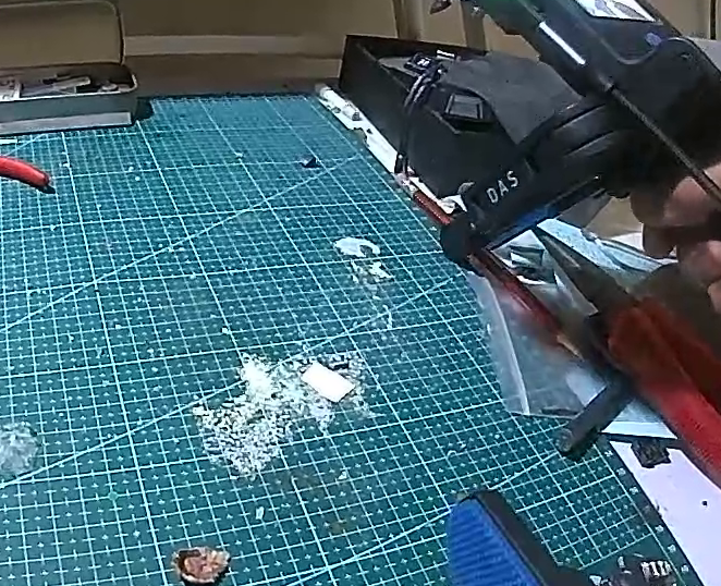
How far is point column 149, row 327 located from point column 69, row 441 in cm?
6.5 centimetres
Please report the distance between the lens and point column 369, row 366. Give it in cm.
26.9 centimetres
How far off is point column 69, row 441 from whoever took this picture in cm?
20.3 centimetres
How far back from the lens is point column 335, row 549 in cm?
19.9 centimetres
